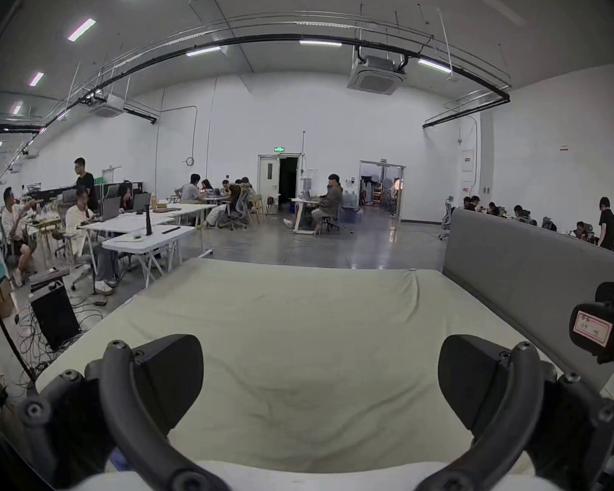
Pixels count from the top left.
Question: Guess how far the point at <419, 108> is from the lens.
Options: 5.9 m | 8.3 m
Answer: 5.9 m

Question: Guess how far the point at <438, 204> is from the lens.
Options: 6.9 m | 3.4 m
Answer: 6.9 m

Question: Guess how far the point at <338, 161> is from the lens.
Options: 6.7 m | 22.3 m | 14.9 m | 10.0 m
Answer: 6.7 m

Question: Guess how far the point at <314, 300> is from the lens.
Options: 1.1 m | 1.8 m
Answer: 1.1 m

